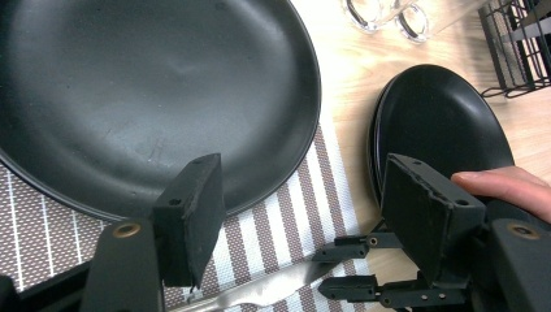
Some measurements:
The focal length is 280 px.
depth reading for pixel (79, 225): 162 millimetres
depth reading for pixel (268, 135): 213 millimetres
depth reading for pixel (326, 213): 237 millimetres
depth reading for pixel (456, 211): 66 millimetres
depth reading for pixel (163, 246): 69 millimetres
